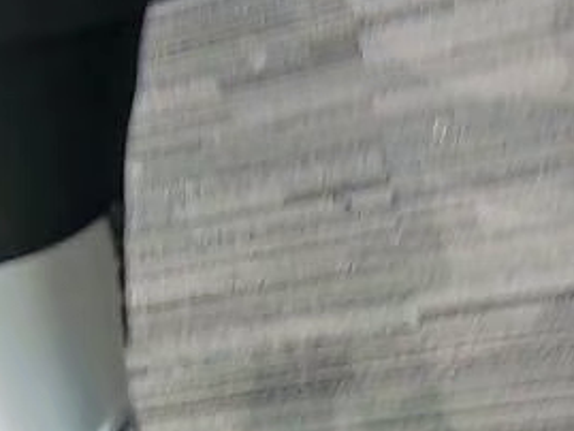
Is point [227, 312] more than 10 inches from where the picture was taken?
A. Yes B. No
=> A
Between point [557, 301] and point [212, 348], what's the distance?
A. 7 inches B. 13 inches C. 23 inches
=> B
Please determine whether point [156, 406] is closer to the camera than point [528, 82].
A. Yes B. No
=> B
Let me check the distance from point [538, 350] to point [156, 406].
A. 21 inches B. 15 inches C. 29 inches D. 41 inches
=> B
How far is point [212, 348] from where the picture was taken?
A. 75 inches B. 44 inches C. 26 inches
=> C
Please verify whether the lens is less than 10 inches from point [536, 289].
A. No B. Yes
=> A
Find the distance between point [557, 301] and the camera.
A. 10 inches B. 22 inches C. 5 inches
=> B
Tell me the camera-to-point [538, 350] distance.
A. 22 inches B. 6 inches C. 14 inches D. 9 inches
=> A
